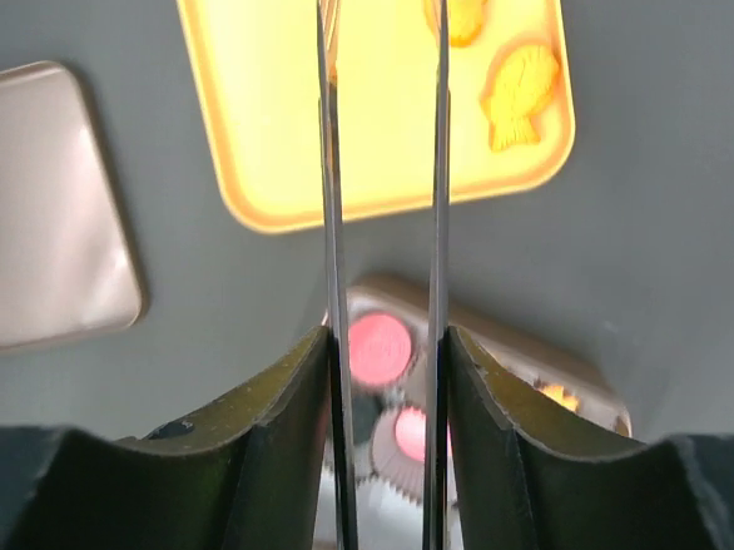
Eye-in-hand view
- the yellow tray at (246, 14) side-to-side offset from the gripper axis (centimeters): left 9.2
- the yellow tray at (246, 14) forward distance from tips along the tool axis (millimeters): 238
